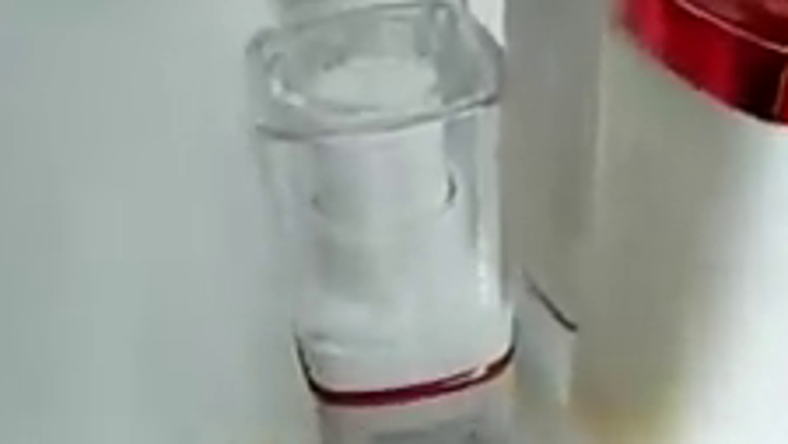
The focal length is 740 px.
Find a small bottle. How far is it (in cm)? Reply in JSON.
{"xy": [376, 96], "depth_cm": 8.3}
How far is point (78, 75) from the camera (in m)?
0.369
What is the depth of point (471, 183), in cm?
8.4
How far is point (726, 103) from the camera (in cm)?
7.4
